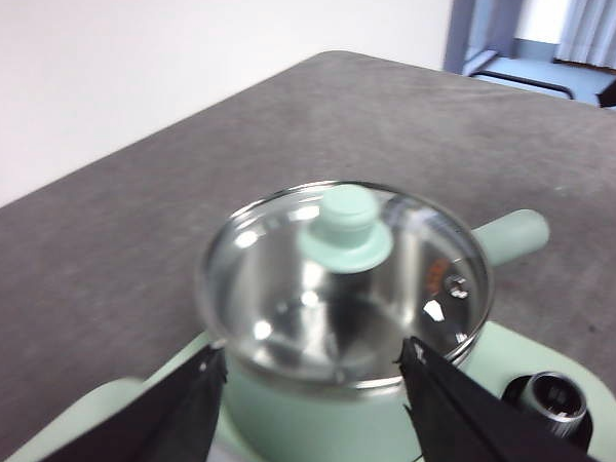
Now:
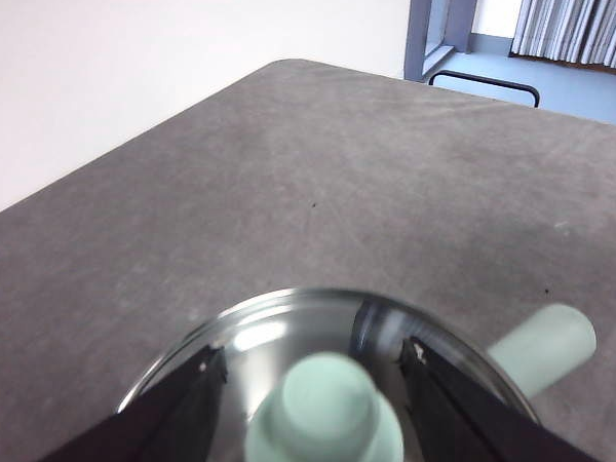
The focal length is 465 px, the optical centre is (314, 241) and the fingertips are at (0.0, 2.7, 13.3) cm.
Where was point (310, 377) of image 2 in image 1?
[342, 191]
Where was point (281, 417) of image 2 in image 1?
[324, 208]
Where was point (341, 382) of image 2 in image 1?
[360, 194]
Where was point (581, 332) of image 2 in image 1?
[537, 225]
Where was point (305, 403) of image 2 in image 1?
[339, 200]
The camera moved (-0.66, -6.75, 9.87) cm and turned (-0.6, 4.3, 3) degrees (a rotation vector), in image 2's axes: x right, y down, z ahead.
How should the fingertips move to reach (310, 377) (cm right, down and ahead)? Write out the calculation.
Same point in image 1: (342, 191)
Lens distortion: small
Corrected for the turn = (342, 191) rotated by (0.6, -4.3, -3) degrees = (304, 186)
Parallax in y = 186 - 377 = -191 px
Pixels from centre = 186 - 241 = -55 px
Depth = (focal length * move down - pixels from centre * move ahead) / parallax = (465 * (-6.75) - (-55) * 9.87) / (-191) = (-3138.75 - (-542.85)) / (-191) = -2595.9 / (-191) = 13.6 cm
Right of the camera = (x - centre x) * depth / focal length = (310 - 314) * 13.6 / 465 = -0.1 cm
Down from the camera = (y - centre y) * depth / focal length = (377 - 241) * 13.6 / 465 = 4.0 cm
From the fingertips = (right, down, depth) - fingertips = (-0.1, 4.0, 13.6) - (0.0, 2.7, 13.3) = (-0.1, 1.3, 0.3) cm
Would the fingertips close on that exact spot? maybe
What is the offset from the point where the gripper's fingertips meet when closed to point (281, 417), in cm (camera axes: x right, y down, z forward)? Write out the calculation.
Same point in image 1: (324, 208)
Lens distortion: small
Corrected for the turn = (324, 208) rotated by (0.6, -4.3, -3) degrees = (287, 203)
Parallax in y = 203 - 417 = -214 px
Pixels from centre = 203 - 241 = -38 px
Depth = (focal length * move down - pixels from centre * move ahead) / parallax = (465 * (-6.75) - (-38) * 9.87) / (-214) = (-3138.75 - (-375.06)) / (-214) = -2763.69 / (-214) = 12.9 cm
Right of the camera = (x - centre x) * depth / focal length = (281 - 314) * 12.9 / 465 = -0.9 cm
Down from the camera = (y - centre y) * depth / focal length = (417 - 241) * 12.9 / 465 = 4.9 cm
From the fingertips = (right, down, depth) - fingertips = (-0.9, 4.9, 12.9) - (0.0, 2.7, 13.3) = (-0.9, 2.2, -0.4) cm
Would the fingertips close on that exact spot? no
